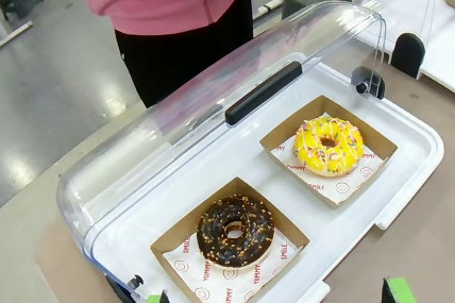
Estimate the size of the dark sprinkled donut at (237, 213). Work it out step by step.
Real size ≈ 9.2 cm
Edges: (197, 231), (273, 231)
Size in pixels = 273 - 197 = 76 px
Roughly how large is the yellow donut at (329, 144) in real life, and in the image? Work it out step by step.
Real size ≈ 9.4 cm
Edges: (295, 146), (363, 146)
Size in pixels = 363 - 295 = 68 px
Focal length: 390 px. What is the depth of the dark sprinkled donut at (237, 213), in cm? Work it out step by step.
Depth = focal length · real size / size in pixels = 390 · 9.2 / 76 = 47.2 cm
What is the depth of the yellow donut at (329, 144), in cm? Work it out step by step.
Depth = focal length · real size / size in pixels = 390 · 9.4 / 68 = 53.9 cm
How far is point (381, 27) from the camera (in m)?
0.46
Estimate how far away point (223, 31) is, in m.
0.80
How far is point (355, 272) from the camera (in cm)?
44.7
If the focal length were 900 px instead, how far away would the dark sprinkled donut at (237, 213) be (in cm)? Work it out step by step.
Depth = focal length · real size / size in pixels = 900 · 9.2 / 76 = 108.9 cm
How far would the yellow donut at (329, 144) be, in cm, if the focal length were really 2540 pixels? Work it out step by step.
Depth = focal length · real size / size in pixels = 2540 · 9.4 / 68 = 351.1 cm
